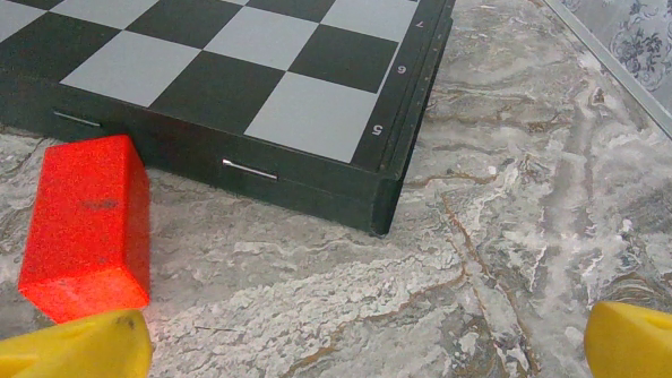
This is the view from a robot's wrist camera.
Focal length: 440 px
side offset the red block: left by 88 mm
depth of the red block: 138 mm
